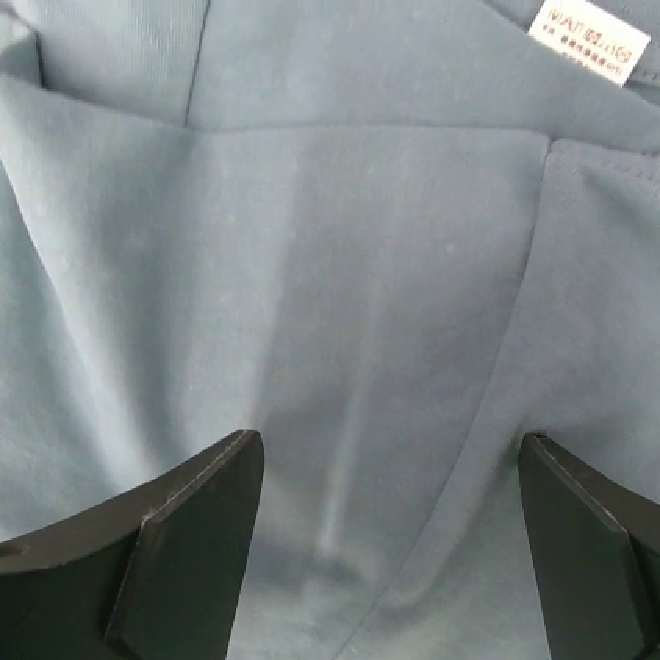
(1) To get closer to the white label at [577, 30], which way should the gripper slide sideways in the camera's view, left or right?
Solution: right
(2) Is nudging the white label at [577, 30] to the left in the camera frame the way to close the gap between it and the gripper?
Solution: yes
